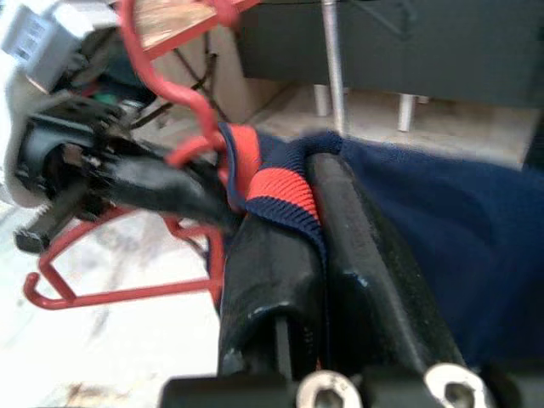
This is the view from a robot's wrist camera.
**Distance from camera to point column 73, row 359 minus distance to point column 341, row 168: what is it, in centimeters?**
86.4 centimetres.

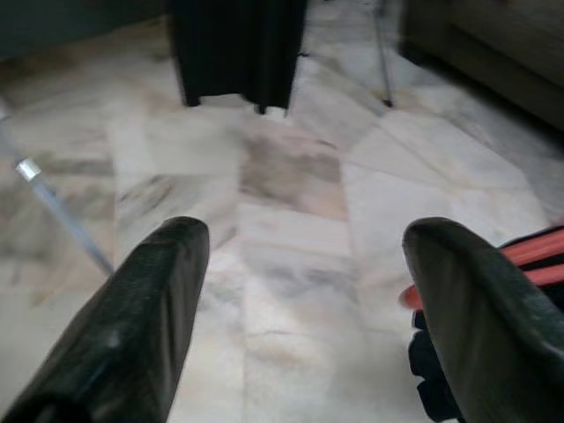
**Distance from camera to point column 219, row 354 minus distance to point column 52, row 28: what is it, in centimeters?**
-15.5 centimetres.

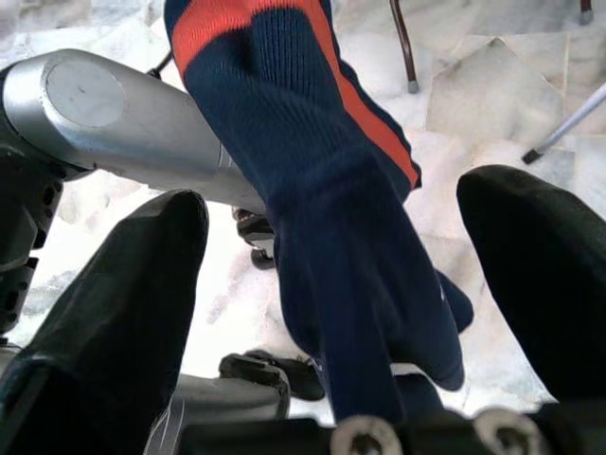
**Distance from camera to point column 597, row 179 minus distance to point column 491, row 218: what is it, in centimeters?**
73.2 centimetres.

